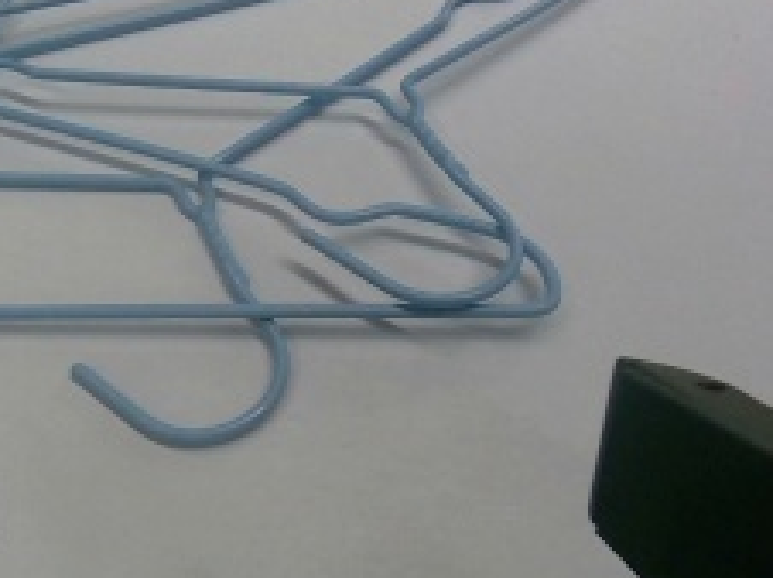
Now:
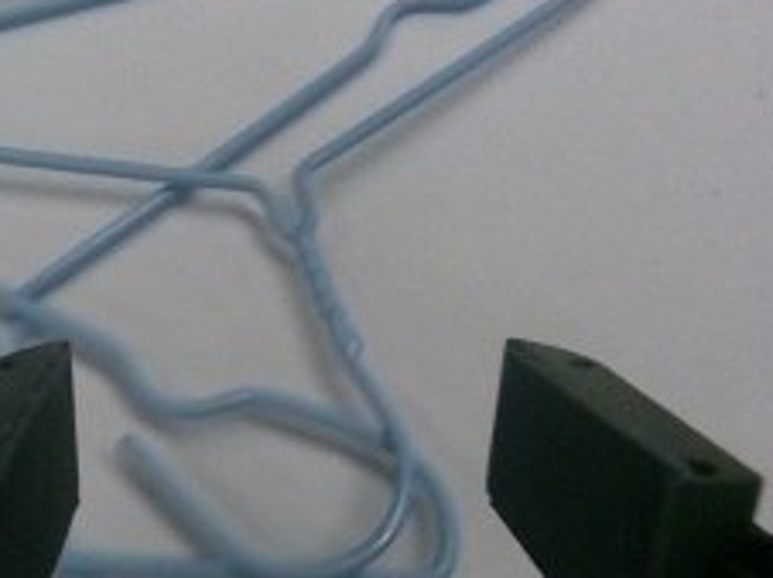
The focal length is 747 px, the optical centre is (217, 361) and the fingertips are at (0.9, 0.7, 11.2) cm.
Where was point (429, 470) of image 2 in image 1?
[533, 244]
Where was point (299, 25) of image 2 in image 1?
[386, 10]
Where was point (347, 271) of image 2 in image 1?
[447, 138]
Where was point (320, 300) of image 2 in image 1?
[432, 151]
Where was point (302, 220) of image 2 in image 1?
[411, 108]
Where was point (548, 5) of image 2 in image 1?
out of view
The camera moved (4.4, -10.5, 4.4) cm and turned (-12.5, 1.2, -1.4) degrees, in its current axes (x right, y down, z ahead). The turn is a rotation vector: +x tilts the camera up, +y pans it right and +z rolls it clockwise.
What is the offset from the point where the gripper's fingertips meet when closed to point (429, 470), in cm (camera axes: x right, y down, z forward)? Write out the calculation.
Same point in image 1: (533, 244)
Lens distortion: small
Without the rotation = (533, 244) rotated by (12.5, -1.2, 1.4) degrees = (538, 78)
Shift in y = 78 - 470 = -392 px
Pixels from centre = 78 - 361 = -283 px
Depth = (focal length × move down - pixels from centre × move ahead) / shift = (747 × (-10.5) - (-283) × 4.4) / (-392) = (-7843.5 - (-1245.2)) / (-392) = -6598.3 / (-392) = 16.8 cm
Right of the camera = (x - centre x) × depth / focal length = (429 - 217) × 16.8 / 747 = 4.8 cm
Down from the camera = (y - centre y) × depth / focal length = (470 - 361) × 16.8 / 747 = 2.5 cm
From the fingertips = (right, down, depth) - fingertips = (4.8, 2.5, 16.8) - (0.9, 0.7, 11.2) = (3.9, 1.8, 5.6) cm
Between the fingers? no
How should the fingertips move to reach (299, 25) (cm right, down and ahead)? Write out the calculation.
Same point in image 1: (386, 10)
Lens distortion: small
Without the rotation = (386, 10) rotated by (12.5, -1.2, 1.4) degrees = (404, -208)
Shift in y = -208 - 25 = -233 px
Pixels from centre = -208 - 361 = -569 px
Depth = (focal length × move down - pixels from centre × move ahead) / shift = (747 × (-10.5) - (-569) × 4.4) / (-233) = (-7843.5 - (-2503.6)) / (-233) = -5339.9 / (-233) = 22.9 cm
Right of the camera = (x - centre x) × depth / focal length = (299 - 217) × 22.9 / 747 = 2.5 cm
Down from the camera = (y - centre y) × depth / focal length = (25 - 361) × 22.9 / 747 = -10.3 cm
From the fingertips = (right, down, depth) - fingertips = (2.5, -10.3, 22.9) - (0.9, 0.7, 11.2) = (1.6, -11.0, 11.7) cm
Between the fingers? no
